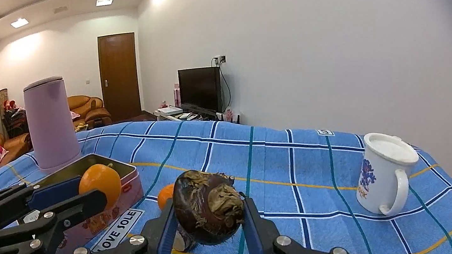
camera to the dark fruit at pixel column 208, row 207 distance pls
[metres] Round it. 0.10 m
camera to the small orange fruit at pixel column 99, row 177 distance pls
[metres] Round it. 0.13 m
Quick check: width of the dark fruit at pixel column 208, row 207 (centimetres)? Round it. 4 cm
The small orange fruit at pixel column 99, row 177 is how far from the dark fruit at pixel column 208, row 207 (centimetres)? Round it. 9 cm
